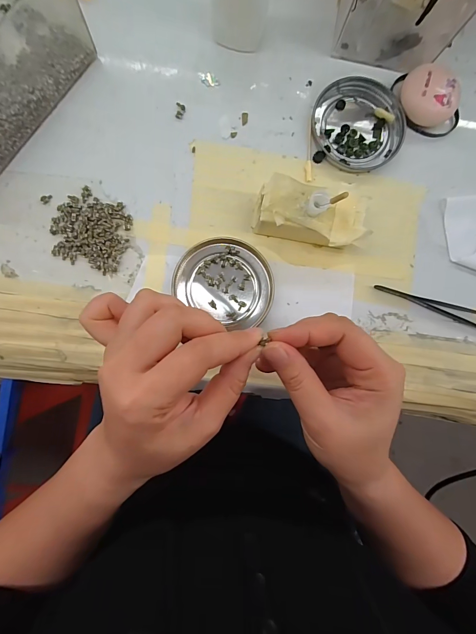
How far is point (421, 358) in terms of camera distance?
0.274 metres

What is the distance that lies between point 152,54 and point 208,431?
1.014ft

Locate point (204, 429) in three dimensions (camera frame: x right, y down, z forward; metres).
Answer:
(-0.019, 0.064, 0.185)

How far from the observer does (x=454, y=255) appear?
0.919 feet

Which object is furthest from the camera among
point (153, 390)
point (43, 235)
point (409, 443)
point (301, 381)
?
point (409, 443)

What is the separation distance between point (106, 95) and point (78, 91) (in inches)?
0.88

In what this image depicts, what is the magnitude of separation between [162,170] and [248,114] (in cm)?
8.8

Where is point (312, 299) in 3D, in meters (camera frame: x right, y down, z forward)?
(0.062, -0.014, 0.271)

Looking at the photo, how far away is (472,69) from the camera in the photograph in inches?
11.58

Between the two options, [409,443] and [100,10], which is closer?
[100,10]

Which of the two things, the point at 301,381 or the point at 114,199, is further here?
the point at 114,199

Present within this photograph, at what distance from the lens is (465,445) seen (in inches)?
36.39

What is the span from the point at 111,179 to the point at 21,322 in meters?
0.133

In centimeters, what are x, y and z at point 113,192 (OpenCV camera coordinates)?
(-10.2, -10.2, 26.7)

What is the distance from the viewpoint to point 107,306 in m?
0.190

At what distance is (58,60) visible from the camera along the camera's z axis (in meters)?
0.254

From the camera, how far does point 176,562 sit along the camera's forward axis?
19.2cm

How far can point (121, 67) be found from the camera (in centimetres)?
27.4

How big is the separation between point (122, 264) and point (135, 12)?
0.219 m

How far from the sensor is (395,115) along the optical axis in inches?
11.16

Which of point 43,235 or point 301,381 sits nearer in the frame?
point 301,381

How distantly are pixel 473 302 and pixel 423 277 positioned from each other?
4.6 centimetres

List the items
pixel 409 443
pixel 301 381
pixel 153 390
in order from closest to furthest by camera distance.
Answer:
pixel 153 390, pixel 301 381, pixel 409 443
